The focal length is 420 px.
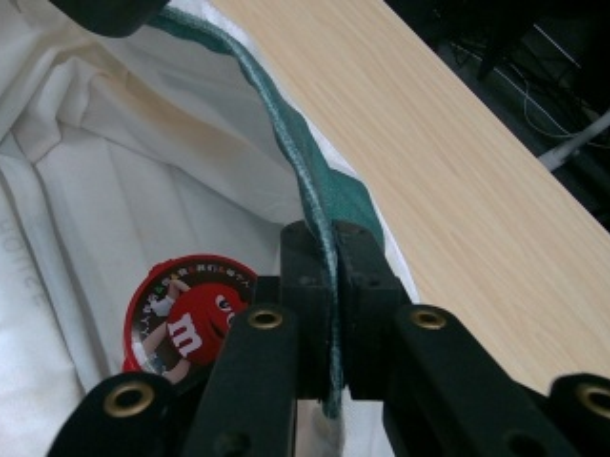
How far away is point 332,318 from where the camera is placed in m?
0.085

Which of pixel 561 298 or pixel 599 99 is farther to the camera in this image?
pixel 599 99

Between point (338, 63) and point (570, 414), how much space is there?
1.305 feet

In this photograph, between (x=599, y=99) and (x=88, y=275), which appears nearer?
(x=88, y=275)

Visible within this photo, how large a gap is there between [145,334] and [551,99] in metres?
2.184

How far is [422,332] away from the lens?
68mm

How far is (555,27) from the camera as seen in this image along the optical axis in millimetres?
1991

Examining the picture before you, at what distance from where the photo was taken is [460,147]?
15.96 inches

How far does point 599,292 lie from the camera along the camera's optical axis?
0.374 m

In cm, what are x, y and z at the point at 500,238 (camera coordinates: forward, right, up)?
(36.3, 16.7, -0.9)

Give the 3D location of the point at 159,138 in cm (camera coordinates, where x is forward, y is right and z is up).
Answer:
(27.2, -9.7, 6.0)

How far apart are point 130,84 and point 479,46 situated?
1.876 metres

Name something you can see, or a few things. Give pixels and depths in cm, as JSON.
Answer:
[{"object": "cartoon lid", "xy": [183, 318], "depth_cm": 16.3}]

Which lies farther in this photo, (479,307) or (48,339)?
(479,307)

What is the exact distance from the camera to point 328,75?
394mm

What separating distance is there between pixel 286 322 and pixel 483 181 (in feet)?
1.208

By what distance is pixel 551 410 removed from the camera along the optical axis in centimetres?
5.9

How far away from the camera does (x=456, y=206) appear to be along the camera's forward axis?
14.32 inches
